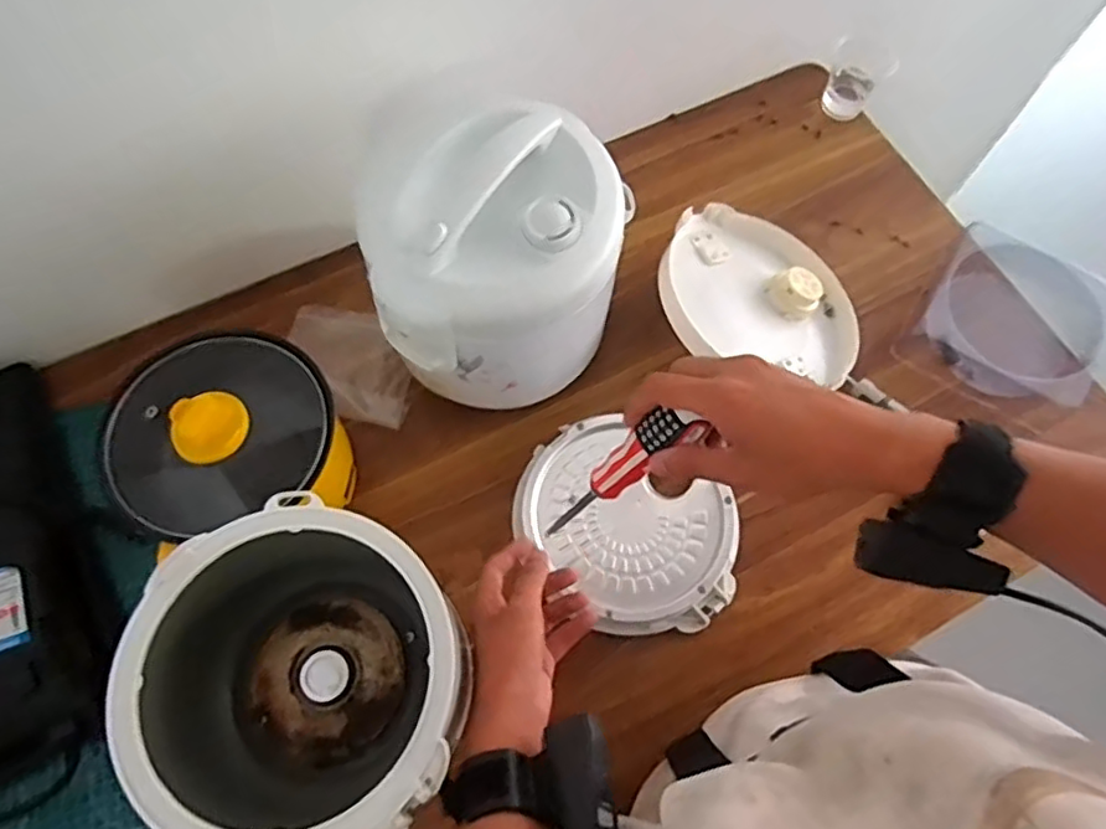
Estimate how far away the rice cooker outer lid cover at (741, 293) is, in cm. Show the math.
Edges: (657, 274), (859, 325)
Physical size across the line of sight ≈ 20.1 cm
Size in pixels = sqrt((859 - 657)^2 + (325 - 274)^2) = 208 px
Focal length ≈ 730 px
Distance from the camera = focal length * physical size / size in pixels = 730 * 20.1 / 208 = 70.5 cm
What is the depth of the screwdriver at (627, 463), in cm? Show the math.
Edges: (545, 533), (704, 419)
Physical size across the line of sight ≈ 12.9 cm
Size in pixels = sqrt((704 - 545)^2 + (533 - 419)^2) = 196 px
Distance from the camera = focal length * physical size / size in pixels = 730 * 12.9 / 196 = 48.0 cm
